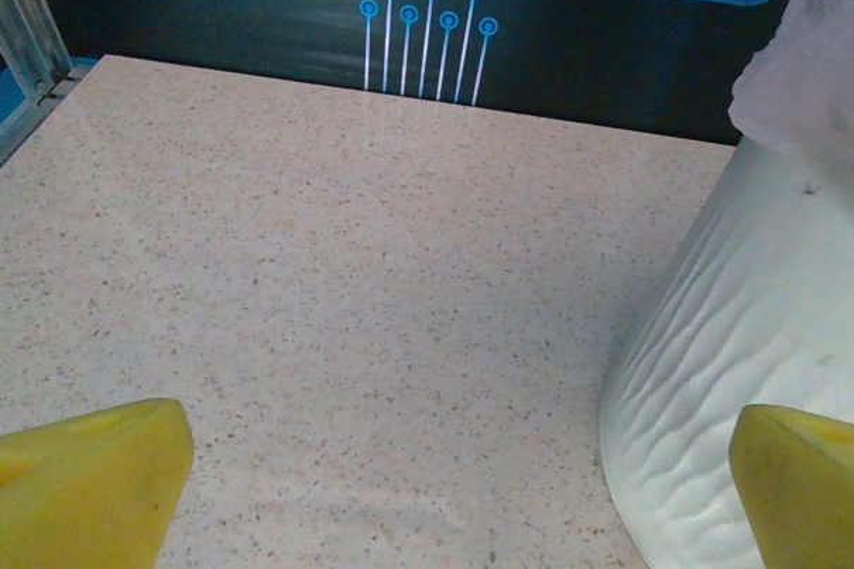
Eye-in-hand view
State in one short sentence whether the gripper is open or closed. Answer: The gripper is open, with its two yellow fingers wide apart.
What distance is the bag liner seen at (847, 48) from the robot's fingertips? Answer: Looks like 137mm.
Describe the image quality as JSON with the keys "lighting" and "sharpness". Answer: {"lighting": "adequate, fairly even", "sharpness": "slightly soft and grainy"}
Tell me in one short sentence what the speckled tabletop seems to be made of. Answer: It looks like stone or a stone-effect laminate.
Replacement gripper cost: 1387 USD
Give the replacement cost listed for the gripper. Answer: 1387 USD
